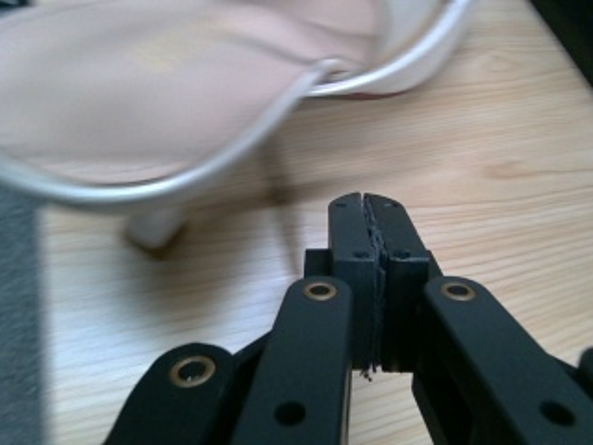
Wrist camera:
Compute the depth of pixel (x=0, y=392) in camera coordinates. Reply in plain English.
Close to 65.3 cm.

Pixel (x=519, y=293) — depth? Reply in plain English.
Depth: 13.9 cm.

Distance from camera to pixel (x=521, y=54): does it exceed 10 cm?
Yes.

